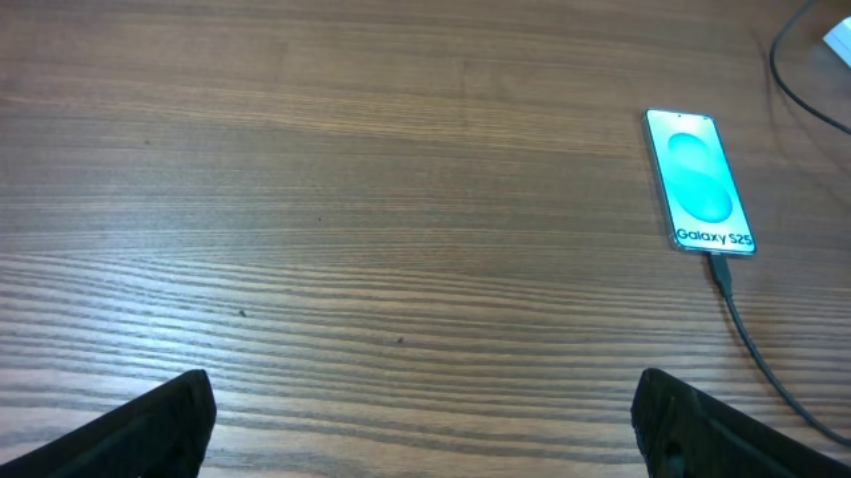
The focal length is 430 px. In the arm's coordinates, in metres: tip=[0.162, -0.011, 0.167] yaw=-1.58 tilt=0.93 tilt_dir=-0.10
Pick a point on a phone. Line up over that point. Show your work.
Phone: at (708, 219)
Where the gripper would land: (387, 432)
Offset right in the picture: about 0.257 m
Offset up in the picture: about 0.164 m
Picture right, in the arm's axes = (cos(yaw), sin(yaw)) = (cos(-1.58), sin(-1.58)) = (-0.009, -1.000)
Picture up, in the arm's axes = (-sin(yaw), cos(yaw)) = (1.000, -0.009)
Move = offset right * picture right + offset up * picture up = 0.257 * (-0.009, -1.000) + 0.164 * (1.000, -0.009) = (0.162, -0.258) m
Goal = tip + move = (0.162, -0.011) + (0.162, -0.258) = (0.324, -0.269) m
Length of the move = sqrt(0.162^2 + (-0.258)^2) = 0.305 m
Lined up to begin with (within 0.02 m)? 0.305 >= 0.02, so no
